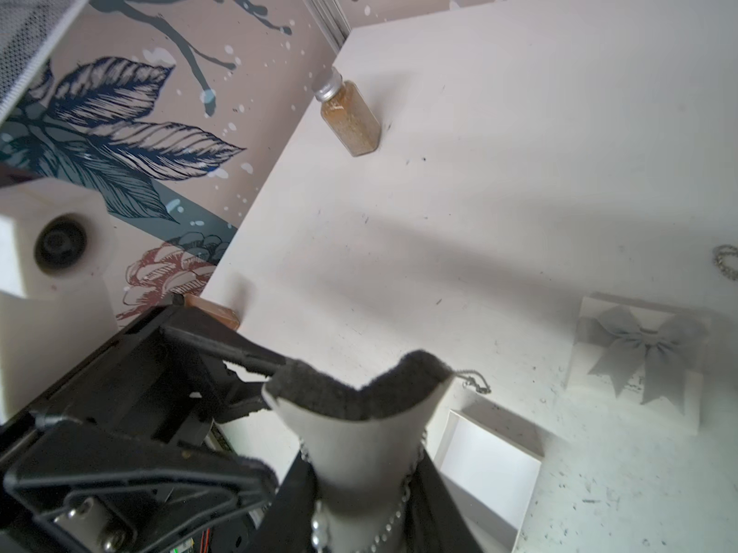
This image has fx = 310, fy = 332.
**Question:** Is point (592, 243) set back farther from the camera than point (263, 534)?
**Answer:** yes

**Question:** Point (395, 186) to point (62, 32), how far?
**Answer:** 418 millimetres

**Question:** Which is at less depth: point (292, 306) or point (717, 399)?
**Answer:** point (717, 399)

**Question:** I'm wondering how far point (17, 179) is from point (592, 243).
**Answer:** 374 millimetres

